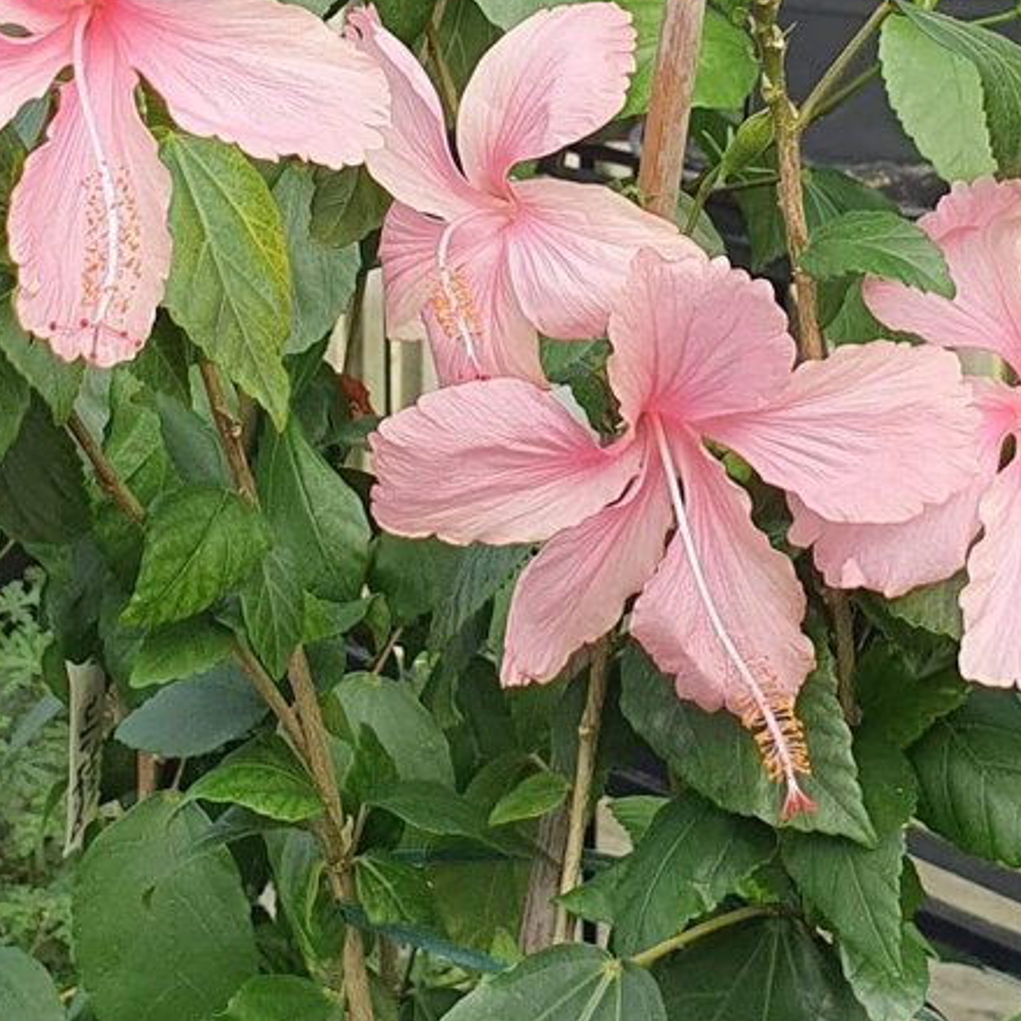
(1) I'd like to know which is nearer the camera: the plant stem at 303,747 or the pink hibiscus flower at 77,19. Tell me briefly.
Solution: Looks like the pink hibiscus flower.
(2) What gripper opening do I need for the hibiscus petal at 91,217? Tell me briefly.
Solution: Best guess: 3.6cm.
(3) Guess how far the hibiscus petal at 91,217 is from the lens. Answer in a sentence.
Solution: It's 99.8cm away.
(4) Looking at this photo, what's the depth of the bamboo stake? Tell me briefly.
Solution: Roughly 109.9cm from the viewpoint.
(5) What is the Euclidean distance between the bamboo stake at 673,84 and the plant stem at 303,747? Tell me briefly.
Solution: About 24.0cm, straight-line.
